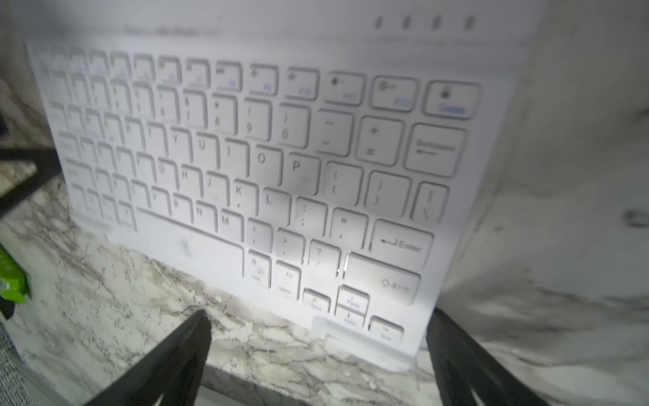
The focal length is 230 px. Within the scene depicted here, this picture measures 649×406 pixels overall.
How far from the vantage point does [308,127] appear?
0.093 m

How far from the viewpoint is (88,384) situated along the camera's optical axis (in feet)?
0.948

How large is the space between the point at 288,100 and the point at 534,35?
79mm

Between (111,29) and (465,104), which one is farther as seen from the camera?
(111,29)

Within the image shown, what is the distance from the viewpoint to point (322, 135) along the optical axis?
92 millimetres

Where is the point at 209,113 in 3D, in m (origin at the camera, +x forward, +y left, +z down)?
(0.108, 0.051, -0.038)

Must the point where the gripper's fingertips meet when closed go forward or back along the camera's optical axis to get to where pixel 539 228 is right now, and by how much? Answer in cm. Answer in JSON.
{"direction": "back", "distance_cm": 1.9}

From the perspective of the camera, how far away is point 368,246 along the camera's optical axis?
0.098 m

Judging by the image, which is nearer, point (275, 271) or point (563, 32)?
point (563, 32)

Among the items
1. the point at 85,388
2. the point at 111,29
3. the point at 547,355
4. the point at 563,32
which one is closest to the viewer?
the point at 563,32

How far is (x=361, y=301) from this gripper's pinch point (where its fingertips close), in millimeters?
23

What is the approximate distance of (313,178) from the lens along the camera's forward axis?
0.098m

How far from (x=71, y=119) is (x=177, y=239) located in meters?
0.100

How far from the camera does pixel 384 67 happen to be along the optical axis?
78 mm

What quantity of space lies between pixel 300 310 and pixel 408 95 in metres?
0.107

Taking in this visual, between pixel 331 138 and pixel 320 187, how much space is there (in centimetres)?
2.0

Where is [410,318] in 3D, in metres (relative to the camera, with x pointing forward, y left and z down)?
(0.099, -0.040, 0.049)

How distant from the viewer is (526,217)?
7.6cm

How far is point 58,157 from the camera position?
0.509ft

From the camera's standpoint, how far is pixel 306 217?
105 mm

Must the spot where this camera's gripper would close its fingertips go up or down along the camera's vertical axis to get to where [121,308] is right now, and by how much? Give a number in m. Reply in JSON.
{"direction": "down", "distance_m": 0.039}

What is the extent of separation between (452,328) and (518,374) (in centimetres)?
4.3

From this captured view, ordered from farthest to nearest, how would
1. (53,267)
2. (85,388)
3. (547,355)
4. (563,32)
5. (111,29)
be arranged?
(85,388) > (53,267) > (111,29) > (547,355) > (563,32)

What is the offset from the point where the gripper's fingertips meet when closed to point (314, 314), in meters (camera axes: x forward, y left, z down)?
(0.023, 0.003, 0.006)

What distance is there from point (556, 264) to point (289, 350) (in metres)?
0.131

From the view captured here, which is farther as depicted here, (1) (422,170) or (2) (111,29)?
(2) (111,29)

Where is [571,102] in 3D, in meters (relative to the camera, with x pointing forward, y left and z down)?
(0.065, -0.073, -0.026)
